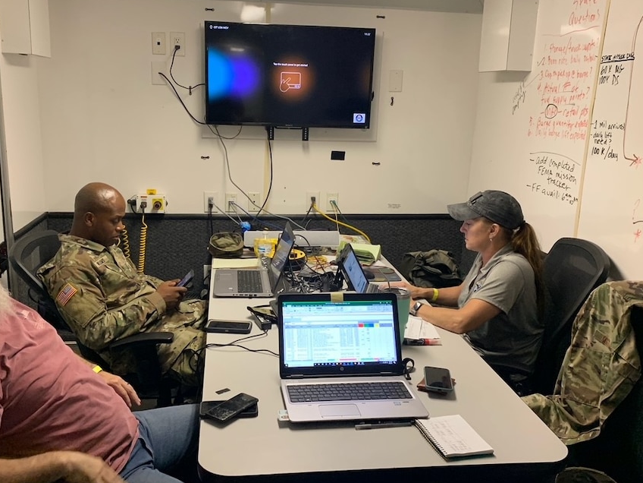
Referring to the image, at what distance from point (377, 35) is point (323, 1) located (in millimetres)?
409

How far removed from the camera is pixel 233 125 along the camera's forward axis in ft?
12.5

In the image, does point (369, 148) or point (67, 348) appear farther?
point (369, 148)

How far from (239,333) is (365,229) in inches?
82.3

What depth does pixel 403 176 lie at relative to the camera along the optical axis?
13.6ft

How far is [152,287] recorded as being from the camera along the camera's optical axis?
2.73m

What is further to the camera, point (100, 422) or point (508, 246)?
point (508, 246)

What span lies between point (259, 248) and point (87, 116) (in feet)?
4.72

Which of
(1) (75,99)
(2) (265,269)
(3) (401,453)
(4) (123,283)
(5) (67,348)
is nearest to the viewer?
(3) (401,453)

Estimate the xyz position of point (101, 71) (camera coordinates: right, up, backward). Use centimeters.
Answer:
(-138, 106, -364)

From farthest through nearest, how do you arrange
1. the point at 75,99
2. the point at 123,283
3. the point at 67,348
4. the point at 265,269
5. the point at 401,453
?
the point at 75,99
the point at 265,269
the point at 123,283
the point at 67,348
the point at 401,453

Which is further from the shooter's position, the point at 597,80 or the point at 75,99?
the point at 75,99

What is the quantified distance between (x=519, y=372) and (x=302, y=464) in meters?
1.20

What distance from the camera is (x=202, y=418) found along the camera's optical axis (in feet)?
5.23

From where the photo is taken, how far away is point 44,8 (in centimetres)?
328

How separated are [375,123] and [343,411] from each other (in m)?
2.70

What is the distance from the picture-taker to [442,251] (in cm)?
389

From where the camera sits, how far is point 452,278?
3.67 meters

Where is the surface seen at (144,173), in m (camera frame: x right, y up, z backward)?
(-1.16, 0.44, -3.81)

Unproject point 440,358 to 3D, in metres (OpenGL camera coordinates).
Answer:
(0.42, -0.41, -2.08)

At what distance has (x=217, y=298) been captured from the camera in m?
2.60

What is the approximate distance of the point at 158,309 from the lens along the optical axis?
2.45 m

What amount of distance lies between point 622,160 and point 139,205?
2776 mm
